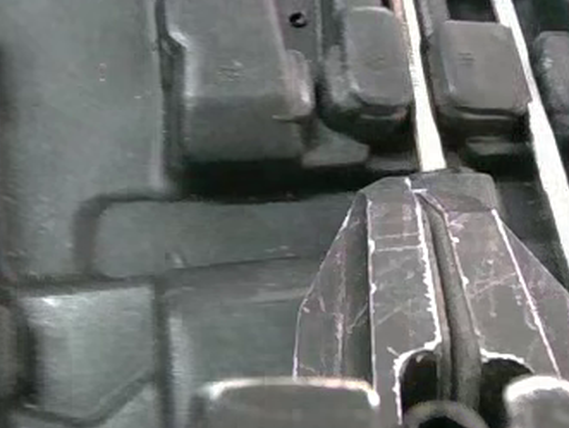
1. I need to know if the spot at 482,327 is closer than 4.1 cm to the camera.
Nope
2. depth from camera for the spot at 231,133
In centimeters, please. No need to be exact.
Looks like 11 cm.
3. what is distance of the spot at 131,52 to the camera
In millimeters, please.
It's about 132 mm away.
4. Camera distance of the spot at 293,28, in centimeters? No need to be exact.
It's roughly 13 cm from the lens.
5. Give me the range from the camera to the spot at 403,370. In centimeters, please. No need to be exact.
The camera is 6 cm from the spot at 403,370.
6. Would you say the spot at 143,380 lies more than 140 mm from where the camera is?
Nope
